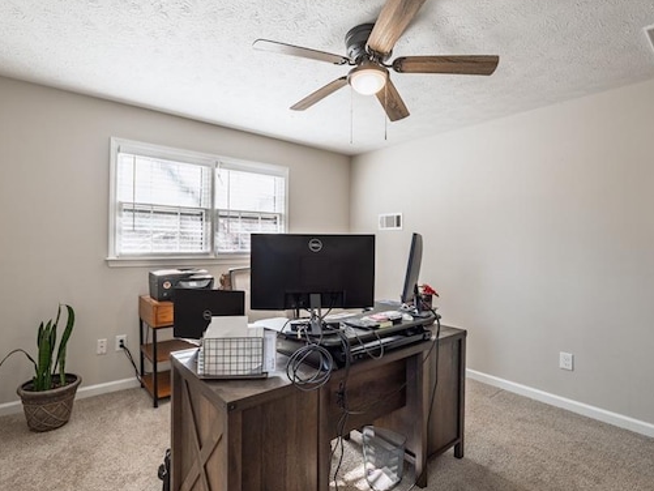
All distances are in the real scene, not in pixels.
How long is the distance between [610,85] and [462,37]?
1412 mm

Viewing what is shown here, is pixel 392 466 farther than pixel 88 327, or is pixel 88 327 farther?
pixel 88 327

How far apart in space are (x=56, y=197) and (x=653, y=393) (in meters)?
4.54

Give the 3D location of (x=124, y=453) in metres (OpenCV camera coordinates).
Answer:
(-1.23, 1.25, 2.11)

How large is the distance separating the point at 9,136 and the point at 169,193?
1194 millimetres

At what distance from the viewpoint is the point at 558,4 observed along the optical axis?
1783mm

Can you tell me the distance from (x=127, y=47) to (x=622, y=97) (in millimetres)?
3399

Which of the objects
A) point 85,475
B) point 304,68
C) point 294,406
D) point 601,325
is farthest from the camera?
point 601,325

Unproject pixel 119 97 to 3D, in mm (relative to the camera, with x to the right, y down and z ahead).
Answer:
(-1712, -1216, 2825)

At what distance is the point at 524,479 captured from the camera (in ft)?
6.71

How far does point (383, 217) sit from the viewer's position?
172 inches

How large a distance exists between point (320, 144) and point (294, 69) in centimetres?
183

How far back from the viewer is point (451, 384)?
85.3 inches

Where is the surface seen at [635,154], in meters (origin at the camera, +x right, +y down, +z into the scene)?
(2.17, -0.64, 2.67)

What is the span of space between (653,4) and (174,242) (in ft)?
11.6

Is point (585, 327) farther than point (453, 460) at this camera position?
Yes

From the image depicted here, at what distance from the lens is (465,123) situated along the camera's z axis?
347 centimetres

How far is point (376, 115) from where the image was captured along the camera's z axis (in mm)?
3263

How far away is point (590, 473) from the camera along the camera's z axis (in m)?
2.14

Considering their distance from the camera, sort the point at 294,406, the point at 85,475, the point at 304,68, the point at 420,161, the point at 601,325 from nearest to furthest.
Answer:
the point at 294,406, the point at 85,475, the point at 304,68, the point at 601,325, the point at 420,161

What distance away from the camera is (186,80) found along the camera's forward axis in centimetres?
253

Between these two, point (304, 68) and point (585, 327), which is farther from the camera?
point (585, 327)

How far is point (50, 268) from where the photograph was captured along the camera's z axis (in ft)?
8.66
